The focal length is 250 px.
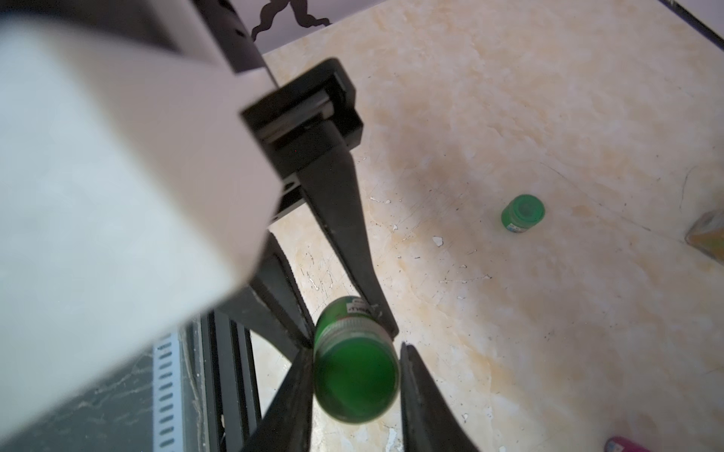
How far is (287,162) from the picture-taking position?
0.09 m

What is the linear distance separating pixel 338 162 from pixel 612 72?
490mm

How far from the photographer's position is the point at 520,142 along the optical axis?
0.34 metres

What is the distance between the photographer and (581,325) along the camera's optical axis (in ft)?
0.86

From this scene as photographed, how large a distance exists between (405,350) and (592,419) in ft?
0.93

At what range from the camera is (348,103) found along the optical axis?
0.10 meters

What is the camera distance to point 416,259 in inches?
12.45

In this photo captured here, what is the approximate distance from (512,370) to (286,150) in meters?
0.31

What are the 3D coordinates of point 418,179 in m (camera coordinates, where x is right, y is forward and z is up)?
(0.091, 0.353, 0.050)

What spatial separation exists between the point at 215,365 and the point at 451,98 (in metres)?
0.48

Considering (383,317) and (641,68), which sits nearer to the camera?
(383,317)

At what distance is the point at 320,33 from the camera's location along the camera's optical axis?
49.1 cm

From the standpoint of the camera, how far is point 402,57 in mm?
435

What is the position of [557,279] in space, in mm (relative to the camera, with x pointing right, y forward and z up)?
(228, 281, -64)

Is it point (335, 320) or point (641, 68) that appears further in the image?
point (641, 68)

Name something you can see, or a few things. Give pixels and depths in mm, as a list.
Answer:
- lid (356, 381): 90 mm

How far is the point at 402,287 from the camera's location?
30.7 centimetres

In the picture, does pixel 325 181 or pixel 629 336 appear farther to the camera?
pixel 629 336
